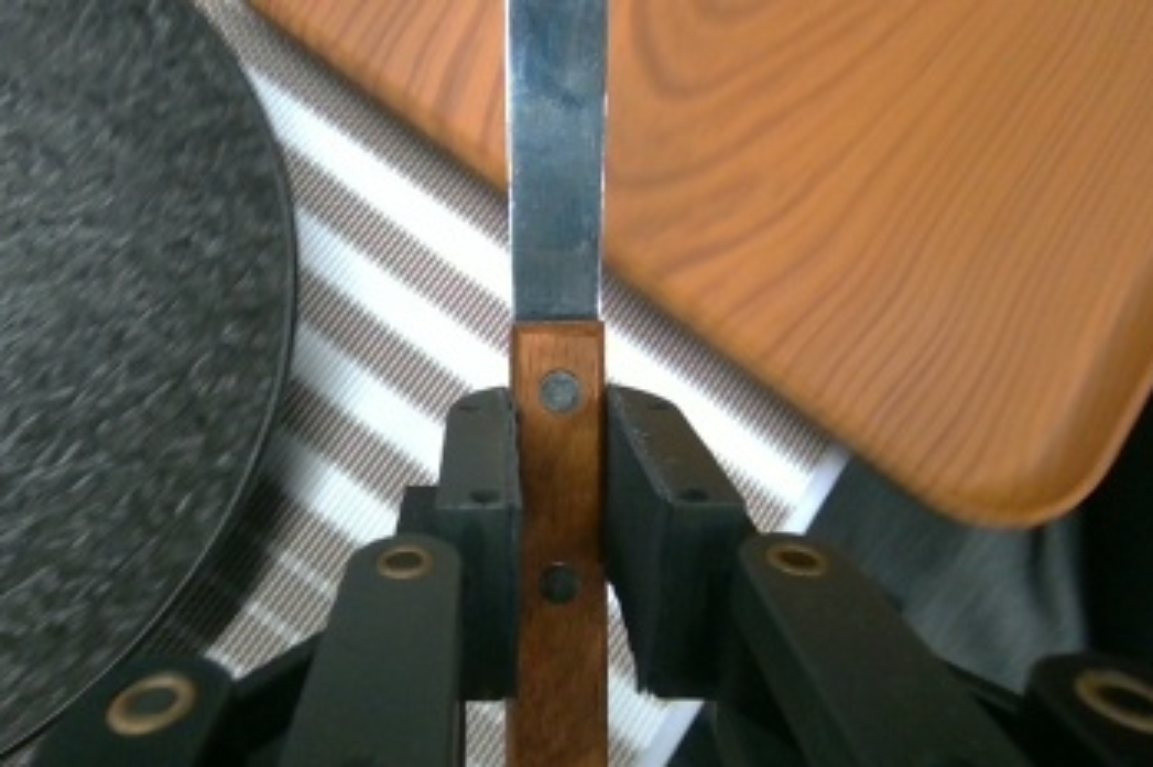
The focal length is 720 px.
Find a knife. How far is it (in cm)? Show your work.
Pixel: (553, 44)
Opposite edges: (513, 395), (602, 395)
Size in pixels = 602 − 513 = 89 px
Real size ≈ 1.1 cm
Depth = focal length × real size / size in pixels = 720 × 1.1 / 89 = 8.9 cm
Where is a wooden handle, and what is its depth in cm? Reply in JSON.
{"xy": [559, 348], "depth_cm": 9.1}
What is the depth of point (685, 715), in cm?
15.9
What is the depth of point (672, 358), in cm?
17.5
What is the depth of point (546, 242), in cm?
9.0
